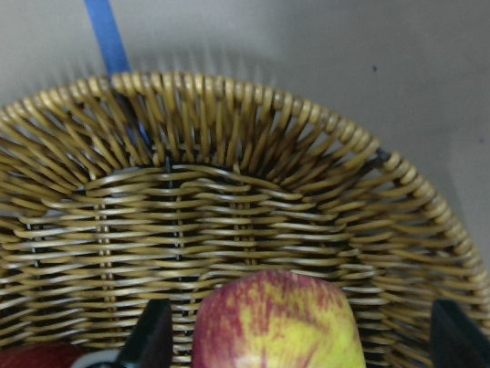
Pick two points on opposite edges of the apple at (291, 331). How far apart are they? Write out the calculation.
Actual size ≈ 5.4 cm
Endpoints: (194, 331), (357, 331)
Size in pixels = 357 - 194 = 163 px
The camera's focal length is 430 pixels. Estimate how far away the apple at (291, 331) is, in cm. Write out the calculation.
Distance = focal length * actual size / size in pixels = 430 * 5.4 / 163 = 14.2 cm
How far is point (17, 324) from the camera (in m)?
0.193
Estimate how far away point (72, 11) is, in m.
0.164
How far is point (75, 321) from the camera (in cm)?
19.3
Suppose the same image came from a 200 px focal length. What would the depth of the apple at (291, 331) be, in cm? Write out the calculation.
Distance = focal length * actual size / size in pixels = 200 * 5.4 / 163 = 6.6 cm
